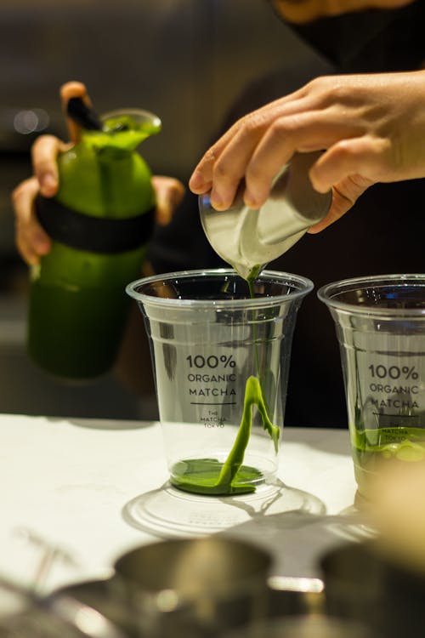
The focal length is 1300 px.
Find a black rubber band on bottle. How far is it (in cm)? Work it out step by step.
Pixel: (93, 228)
Endpoints: (38, 219), (150, 236)
Span in the image = sqrt((150 - 38)**2 + (236 - 219)**2) = 113 px
Physical span ~ 7.2 cm
Distance = focal length * physical span / span in the image = 1300 * 7.2 / 113 = 82.8 cm
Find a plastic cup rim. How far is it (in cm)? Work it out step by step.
Pixel: (219, 302)
Endpoints: (126, 290), (313, 287)
Span in the image = sqrt((313 - 126)**2 + (290 - 287)**2) = 187 px
Physical span ~ 9.9 cm
Distance = focal length * physical span / span in the image = 1300 * 9.9 / 187 = 68.8 cm
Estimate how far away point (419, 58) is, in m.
0.981
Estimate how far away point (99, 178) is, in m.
0.830
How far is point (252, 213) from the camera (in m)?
0.673
